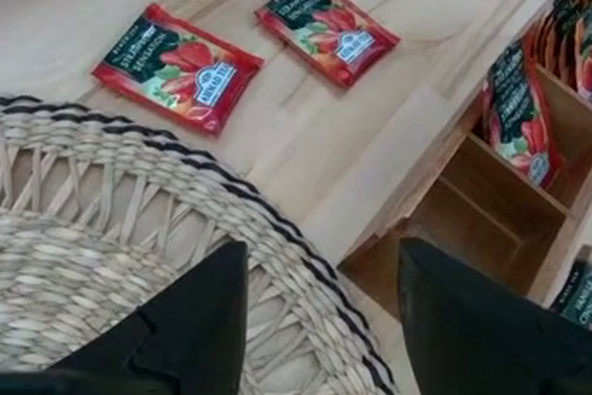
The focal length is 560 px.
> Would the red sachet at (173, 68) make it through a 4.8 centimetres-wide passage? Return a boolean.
False
